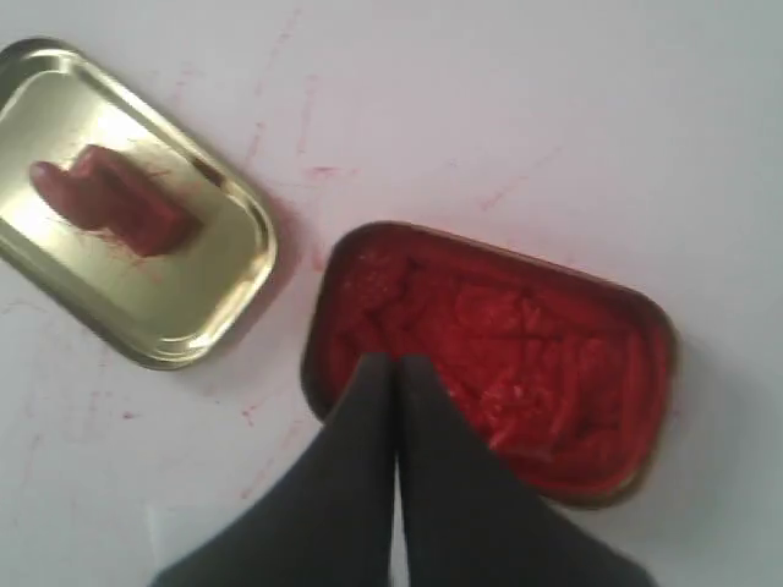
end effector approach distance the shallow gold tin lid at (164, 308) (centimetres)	12.8
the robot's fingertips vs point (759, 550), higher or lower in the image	higher
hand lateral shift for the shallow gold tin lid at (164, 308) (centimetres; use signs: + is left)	9.1
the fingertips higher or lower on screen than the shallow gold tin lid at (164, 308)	lower
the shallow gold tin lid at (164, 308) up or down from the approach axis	down
